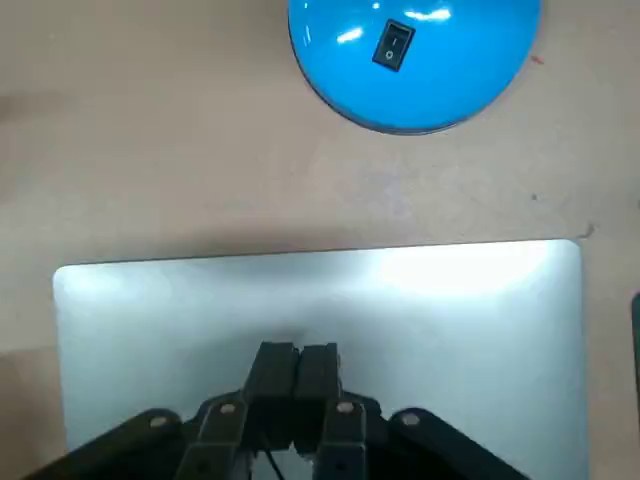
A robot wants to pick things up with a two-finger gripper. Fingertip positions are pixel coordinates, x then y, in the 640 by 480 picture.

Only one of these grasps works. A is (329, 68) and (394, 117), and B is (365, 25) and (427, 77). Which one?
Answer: B

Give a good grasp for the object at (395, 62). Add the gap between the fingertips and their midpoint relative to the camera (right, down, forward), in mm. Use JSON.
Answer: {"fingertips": [[356, 47], [421, 74]], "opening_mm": 38, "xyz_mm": [35, -99, 207]}

